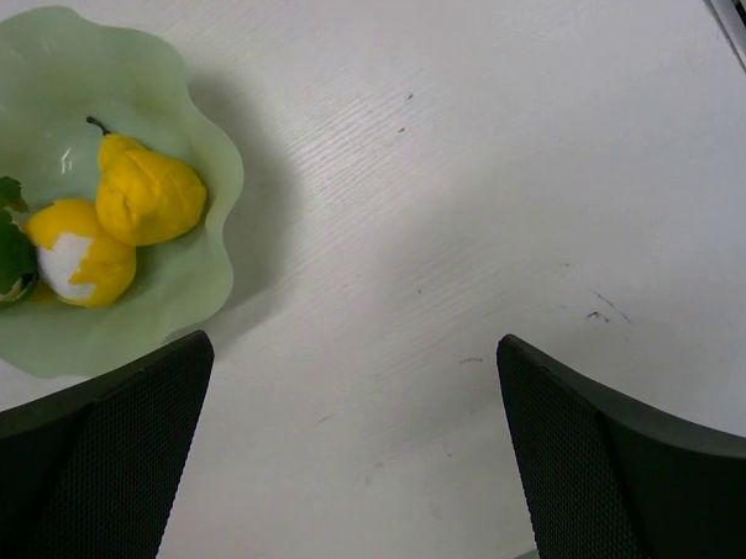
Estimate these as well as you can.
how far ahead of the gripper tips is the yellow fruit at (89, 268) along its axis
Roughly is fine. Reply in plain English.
Roughly 12 cm ahead of the tips.
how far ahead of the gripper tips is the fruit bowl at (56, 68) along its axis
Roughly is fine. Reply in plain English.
Roughly 22 cm ahead of the tips.
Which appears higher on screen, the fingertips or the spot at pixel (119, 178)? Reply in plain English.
The spot at pixel (119, 178) is higher in the image.
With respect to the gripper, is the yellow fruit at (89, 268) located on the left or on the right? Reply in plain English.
Left for the yellow fruit at (89, 268).
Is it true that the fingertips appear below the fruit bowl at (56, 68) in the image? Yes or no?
Yes.
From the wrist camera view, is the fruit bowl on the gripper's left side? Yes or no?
Yes
